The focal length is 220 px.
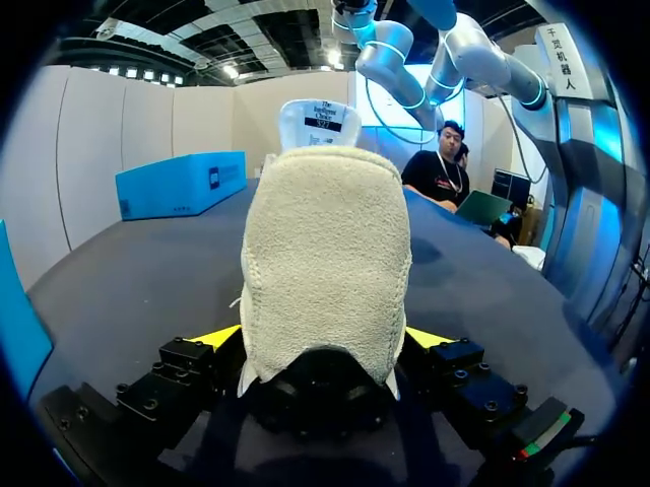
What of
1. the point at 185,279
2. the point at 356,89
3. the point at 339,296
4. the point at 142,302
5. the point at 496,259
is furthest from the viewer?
the point at 356,89

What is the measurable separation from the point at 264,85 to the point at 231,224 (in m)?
2.575

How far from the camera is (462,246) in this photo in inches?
12.08

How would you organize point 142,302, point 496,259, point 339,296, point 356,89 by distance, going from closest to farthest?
1. point 339,296
2. point 142,302
3. point 496,259
4. point 356,89

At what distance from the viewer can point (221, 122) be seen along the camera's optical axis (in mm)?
2148

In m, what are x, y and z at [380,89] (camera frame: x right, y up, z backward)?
(0.543, 1.498, -1.564)

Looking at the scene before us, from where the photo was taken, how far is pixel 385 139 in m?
1.867

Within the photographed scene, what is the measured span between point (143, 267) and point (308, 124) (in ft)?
0.895

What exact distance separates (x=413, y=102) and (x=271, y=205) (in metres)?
0.616

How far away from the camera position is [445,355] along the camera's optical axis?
0.205ft

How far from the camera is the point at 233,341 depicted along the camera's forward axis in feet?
0.284

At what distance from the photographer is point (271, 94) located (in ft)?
6.632

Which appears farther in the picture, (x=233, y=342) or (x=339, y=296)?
(x=233, y=342)

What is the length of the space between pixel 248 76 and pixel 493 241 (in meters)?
5.903

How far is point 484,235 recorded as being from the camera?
357 millimetres

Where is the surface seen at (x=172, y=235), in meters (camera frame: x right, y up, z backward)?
(-0.272, 0.023, -0.319)

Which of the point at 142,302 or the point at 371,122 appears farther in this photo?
the point at 371,122

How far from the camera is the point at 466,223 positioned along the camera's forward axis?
42.3 cm

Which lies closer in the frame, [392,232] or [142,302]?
[392,232]

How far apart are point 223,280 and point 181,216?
1.082ft

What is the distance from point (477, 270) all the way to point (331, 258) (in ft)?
0.891

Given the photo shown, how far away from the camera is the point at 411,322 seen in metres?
0.161

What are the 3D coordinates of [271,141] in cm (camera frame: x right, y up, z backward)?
(-60.2, 126.7, -226.7)
